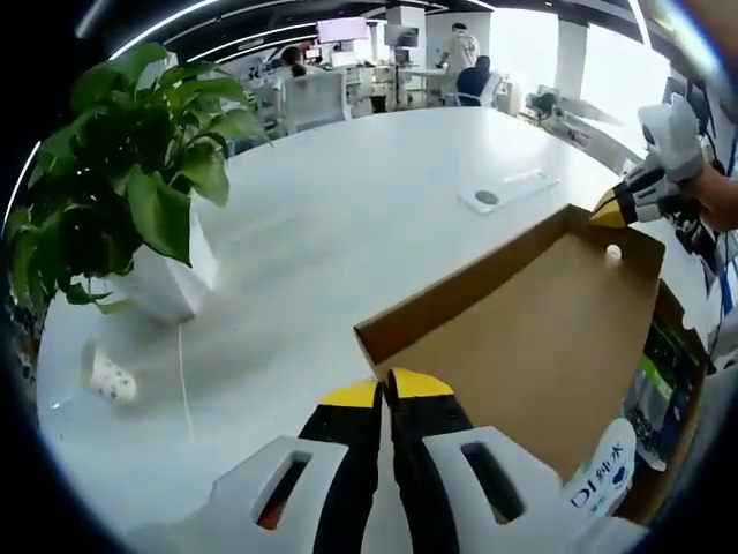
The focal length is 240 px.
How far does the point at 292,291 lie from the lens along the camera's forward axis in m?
0.266

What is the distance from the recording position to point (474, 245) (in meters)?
0.298

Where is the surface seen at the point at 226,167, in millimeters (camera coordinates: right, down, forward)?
(-433, -282, 554)

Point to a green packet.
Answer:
[663, 375]

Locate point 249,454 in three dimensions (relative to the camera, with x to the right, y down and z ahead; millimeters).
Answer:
(-116, 166, 147)

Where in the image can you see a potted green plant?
(127, 196)

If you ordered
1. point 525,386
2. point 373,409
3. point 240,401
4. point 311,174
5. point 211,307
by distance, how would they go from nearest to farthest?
point 373,409, point 525,386, point 240,401, point 211,307, point 311,174

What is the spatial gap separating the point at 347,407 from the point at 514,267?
185 millimetres

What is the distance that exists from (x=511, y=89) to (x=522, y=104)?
0.371 meters

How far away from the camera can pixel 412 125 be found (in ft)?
2.105

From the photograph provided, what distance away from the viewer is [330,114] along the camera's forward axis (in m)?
1.624

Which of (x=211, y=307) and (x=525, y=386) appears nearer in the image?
(x=525, y=386)

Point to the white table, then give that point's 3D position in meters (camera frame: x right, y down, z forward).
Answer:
[346,196], at (-0.053, -0.115, 0.384)

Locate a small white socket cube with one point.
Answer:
[112,375]

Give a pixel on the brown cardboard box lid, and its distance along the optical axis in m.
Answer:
[542,335], 0.157 m

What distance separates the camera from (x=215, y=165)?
6.97 inches

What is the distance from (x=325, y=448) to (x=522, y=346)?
0.158 m

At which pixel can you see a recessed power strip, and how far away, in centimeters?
(507, 188), 38.9 centimeters

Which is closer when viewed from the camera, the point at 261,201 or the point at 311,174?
the point at 261,201

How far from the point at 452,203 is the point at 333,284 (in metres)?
0.220

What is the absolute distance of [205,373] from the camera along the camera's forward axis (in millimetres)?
197

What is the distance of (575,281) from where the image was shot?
0.184 meters

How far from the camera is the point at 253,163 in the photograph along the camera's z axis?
1.779 ft
